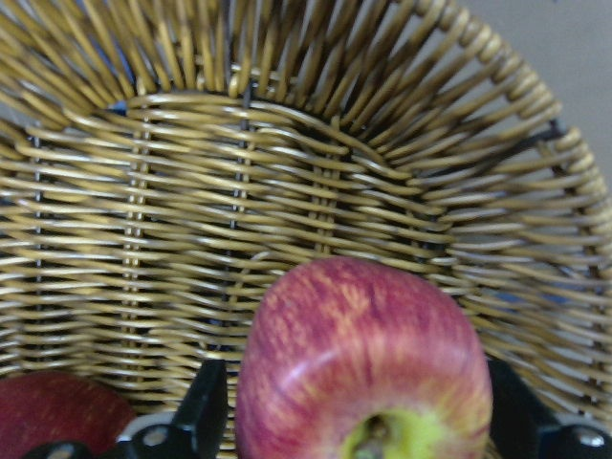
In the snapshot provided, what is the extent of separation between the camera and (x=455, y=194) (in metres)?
0.17

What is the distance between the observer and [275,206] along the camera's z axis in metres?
0.18

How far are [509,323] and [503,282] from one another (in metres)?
0.02

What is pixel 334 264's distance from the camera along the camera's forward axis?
0.419ft

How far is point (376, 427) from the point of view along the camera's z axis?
0.11 metres

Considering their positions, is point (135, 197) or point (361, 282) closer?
point (361, 282)

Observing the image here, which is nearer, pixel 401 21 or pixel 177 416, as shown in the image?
pixel 177 416

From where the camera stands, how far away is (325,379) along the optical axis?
104 millimetres

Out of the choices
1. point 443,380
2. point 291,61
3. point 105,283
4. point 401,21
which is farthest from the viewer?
point 105,283

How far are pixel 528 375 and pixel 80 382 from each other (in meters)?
0.17

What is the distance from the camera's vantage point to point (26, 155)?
16.8 centimetres

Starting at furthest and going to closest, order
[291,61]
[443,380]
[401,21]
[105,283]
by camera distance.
[105,283] → [291,61] → [401,21] → [443,380]

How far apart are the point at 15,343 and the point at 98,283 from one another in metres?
0.04

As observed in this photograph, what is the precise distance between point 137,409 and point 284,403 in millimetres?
112

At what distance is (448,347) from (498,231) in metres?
0.07

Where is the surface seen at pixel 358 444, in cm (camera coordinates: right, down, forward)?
(1.1, 5.3, 11.1)

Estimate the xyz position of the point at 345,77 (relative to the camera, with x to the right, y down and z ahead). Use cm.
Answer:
(1.1, -5.4, 15.8)

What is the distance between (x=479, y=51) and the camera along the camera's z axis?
13.6cm

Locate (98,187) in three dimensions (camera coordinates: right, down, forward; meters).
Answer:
(-0.083, -0.016, 0.172)

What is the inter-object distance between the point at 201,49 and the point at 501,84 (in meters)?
0.10

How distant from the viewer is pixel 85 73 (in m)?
0.16

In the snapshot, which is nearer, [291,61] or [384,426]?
[384,426]

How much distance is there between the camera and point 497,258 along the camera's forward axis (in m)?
0.17
